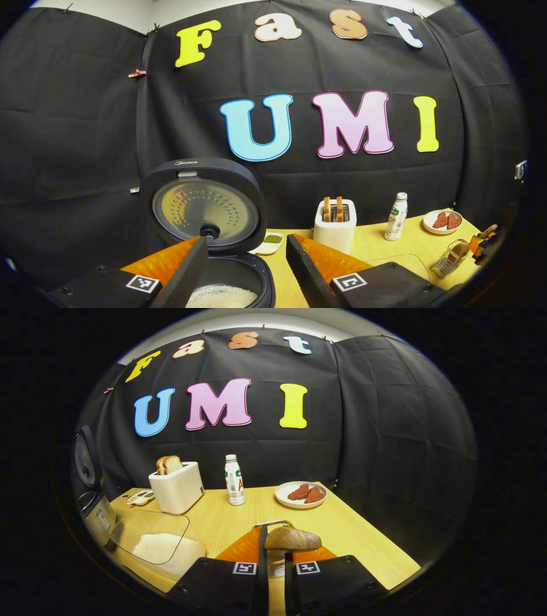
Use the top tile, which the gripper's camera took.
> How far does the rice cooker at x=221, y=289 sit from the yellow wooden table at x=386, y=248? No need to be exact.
54 cm.
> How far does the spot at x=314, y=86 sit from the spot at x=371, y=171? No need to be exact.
50 cm.
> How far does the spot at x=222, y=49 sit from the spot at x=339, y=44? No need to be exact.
60 cm.
